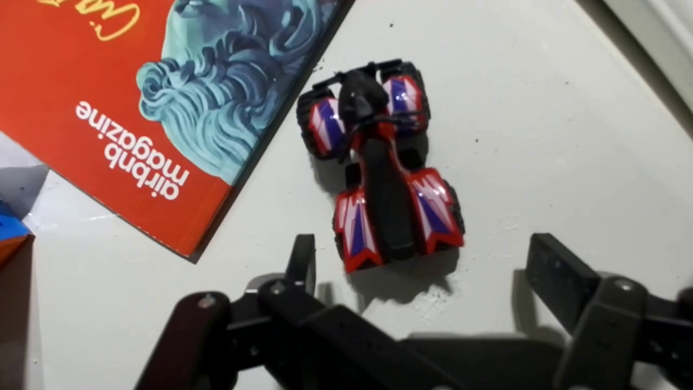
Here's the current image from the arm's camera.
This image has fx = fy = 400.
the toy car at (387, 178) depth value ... 146 mm
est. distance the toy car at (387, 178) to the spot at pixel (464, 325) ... 91 mm
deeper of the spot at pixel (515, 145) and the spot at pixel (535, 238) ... the spot at pixel (515, 145)
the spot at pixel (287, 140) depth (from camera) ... 194 mm
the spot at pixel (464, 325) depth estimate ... 191 mm
